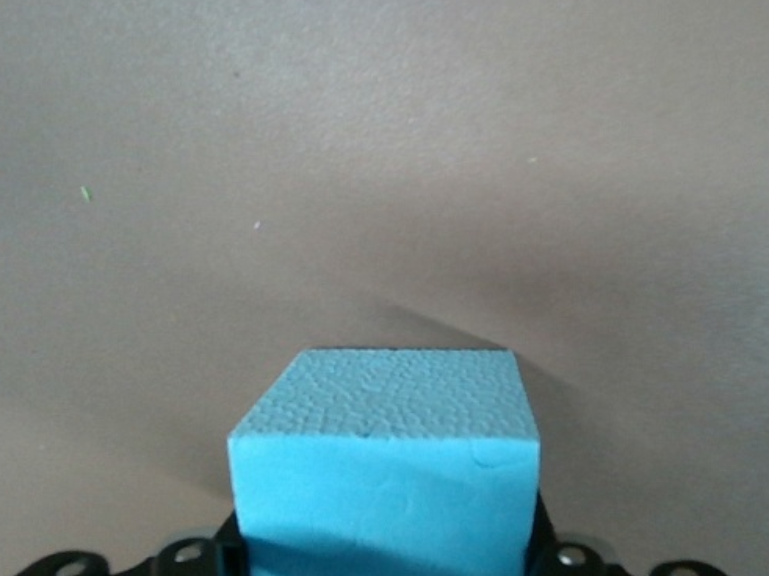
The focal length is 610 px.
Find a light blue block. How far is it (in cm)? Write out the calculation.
Pixel: (384, 465)
Edge pixels: (235, 503), (534, 503)
Size in the image = 534 - 235 = 299 px
Real size ≈ 5.8 cm
Depth = focal length * real size / size in the image = 610 * 5.8 / 299 = 11.8 cm
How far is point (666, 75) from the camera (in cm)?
15.2
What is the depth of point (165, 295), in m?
0.173
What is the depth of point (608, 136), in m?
0.156
